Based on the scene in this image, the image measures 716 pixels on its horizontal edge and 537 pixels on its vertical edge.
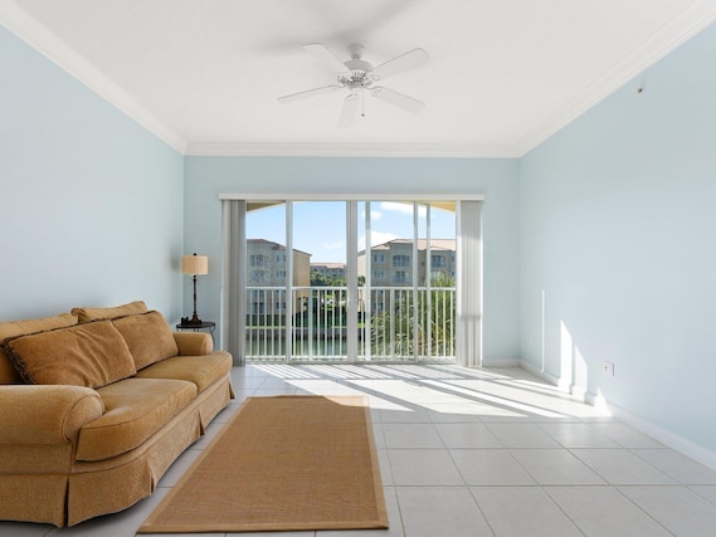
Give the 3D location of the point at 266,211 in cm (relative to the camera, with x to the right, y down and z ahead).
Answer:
(-123, -75, 592)

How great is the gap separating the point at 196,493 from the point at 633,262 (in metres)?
3.41

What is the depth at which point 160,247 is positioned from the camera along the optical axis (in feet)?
16.2

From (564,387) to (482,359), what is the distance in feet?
4.30

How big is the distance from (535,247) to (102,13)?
15.2ft

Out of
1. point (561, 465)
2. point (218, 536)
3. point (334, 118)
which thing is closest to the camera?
point (218, 536)

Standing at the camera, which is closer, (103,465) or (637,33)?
(103,465)

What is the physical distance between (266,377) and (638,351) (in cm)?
362

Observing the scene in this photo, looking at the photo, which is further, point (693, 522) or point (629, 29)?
point (629, 29)

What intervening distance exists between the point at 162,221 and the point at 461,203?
3626 millimetres

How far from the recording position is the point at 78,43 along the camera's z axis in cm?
310

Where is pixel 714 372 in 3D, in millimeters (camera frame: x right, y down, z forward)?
(2150, 631, 2730)

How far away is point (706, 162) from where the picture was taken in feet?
9.12

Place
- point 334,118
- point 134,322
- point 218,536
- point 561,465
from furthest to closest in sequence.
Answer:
point 334,118, point 134,322, point 561,465, point 218,536

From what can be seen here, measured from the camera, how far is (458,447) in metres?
3.08

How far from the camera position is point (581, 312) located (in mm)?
4206

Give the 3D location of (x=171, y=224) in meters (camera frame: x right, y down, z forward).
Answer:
(-2.21, -0.52, 5.26)

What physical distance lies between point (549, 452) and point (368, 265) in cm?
338

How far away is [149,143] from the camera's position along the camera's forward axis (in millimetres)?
4653

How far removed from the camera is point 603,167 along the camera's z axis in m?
3.86

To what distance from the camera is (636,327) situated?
3.44m

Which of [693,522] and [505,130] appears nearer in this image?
[693,522]

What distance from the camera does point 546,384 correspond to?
4.82 m
